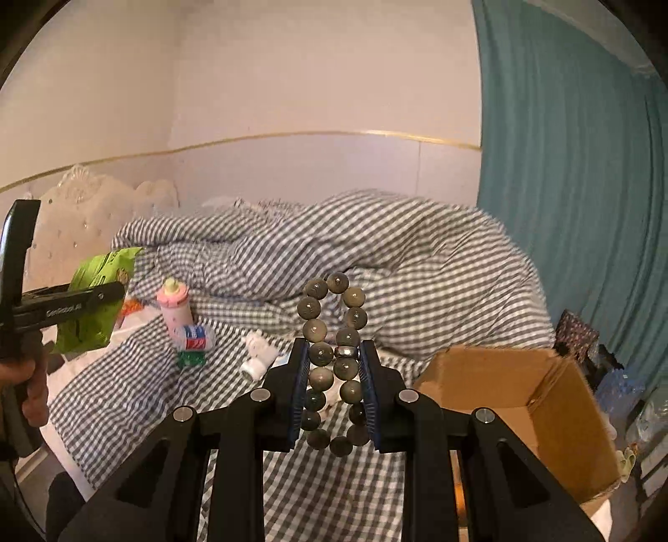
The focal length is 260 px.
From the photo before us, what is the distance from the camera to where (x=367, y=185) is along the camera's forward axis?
129.2 cm

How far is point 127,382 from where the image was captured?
0.401m

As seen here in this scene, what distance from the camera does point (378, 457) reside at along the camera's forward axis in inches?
12.95

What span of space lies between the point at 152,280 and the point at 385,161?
1.180m

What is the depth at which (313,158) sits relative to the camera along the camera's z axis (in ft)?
4.283

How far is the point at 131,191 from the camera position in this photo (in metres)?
1.200

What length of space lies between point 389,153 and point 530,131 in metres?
0.871

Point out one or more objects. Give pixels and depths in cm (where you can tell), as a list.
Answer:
- bead bracelet [334,358]
- white bottle [259,358]: 50.9 cm
- box [501,392]: 36.1 cm
- small can [196,337]: 51.1 cm
- pink bottle [175,308]: 54.0 cm

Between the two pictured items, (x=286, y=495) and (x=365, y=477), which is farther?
(x=365, y=477)

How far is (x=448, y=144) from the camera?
1.097 meters

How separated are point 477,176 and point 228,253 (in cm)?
122.5

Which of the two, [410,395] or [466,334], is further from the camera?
[466,334]

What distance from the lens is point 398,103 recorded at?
1075mm

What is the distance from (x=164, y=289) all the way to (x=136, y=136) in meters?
1.515

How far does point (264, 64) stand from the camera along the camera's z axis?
1.116 m

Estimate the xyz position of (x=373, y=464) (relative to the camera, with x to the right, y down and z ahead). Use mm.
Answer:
(61, 284, 317)

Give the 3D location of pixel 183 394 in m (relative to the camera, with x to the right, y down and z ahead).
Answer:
(-0.300, 0.229, 0.413)

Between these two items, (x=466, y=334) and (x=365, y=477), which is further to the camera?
(x=466, y=334)
